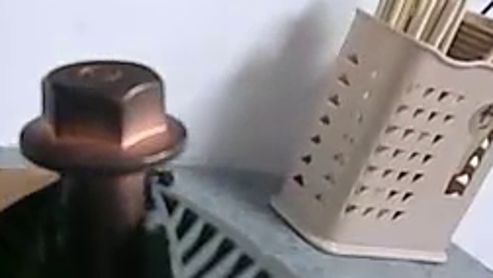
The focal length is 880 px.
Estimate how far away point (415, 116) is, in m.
0.594
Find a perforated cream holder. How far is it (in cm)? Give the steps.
Position in the image: (409, 128)
Edges: (351, 256), (465, 11)
Apparent size = sqrt((465 - 351)^2 + (256 - 11)^2) = 270 px
Actual size: about 19.4 cm
Depth = focal length * actual size / apparent size = 880 * 19.4 / 270 = 63.2 cm
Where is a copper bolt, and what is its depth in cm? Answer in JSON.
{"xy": [102, 183], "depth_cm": 11.7}
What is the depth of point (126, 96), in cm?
11.4
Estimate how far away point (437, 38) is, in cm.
62.4
